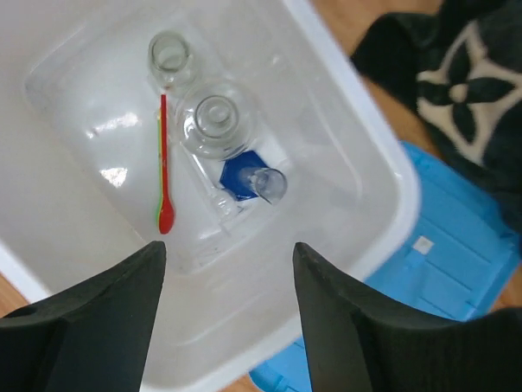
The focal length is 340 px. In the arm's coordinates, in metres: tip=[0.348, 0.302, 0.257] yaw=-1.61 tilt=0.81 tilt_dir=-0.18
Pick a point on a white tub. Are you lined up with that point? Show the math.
White tub: at (64, 190)
Spot straight below the gripper: (208, 210)
Gap right in the image ≈ -0.130 m
Gap up in the image ≈ 0.023 m
Image right, in the arm's axes = (cos(yaw), sin(yaw)) = (cos(-1.61), sin(-1.61)) = (-0.039, -0.999)
Image up, in the arm's axes = (-sin(yaw), cos(yaw)) = (0.999, -0.039)
Move = gap right × image right + gap up × image up = -0.130 × (-0.039, -0.999) + 0.023 × (0.999, -0.039) = (0.028, 0.129) m
New position = tip + move = (0.348, 0.302) + (0.028, 0.129) = (0.376, 0.431) m
Distance to move = √(0.028² + 0.129²) = 0.132 m
Lined up (within 0.02 m)? 0.132 ≥ 0.02, so no
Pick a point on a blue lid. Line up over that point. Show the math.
Blue lid: at (457, 260)
Spot straight below the gripper: (208, 210)
Gap right in the image ≈ 0.304 m
Gap up in the image ≈ -0.064 m
Image right, in the arm's axes = (cos(yaw), sin(yaw)) = (cos(-1.61), sin(-1.61)) = (-0.039, -0.999)
Image up, in the arm's axes = (-sin(yaw), cos(yaw)) = (0.999, -0.039)
Move = gap right × image right + gap up × image up = 0.304 × (-0.039, -0.999) + (-0.064) × (0.999, -0.039) = (-0.076, -0.301) m
New position = tip + move = (0.348, 0.302) + (-0.076, -0.301) = (0.272, 0.001) m
Distance to move = √((-0.076)² + (-0.301)²) = 0.310 m
Lined up before the move (within 0.02 m)? 0.310 ≥ 0.02, so no
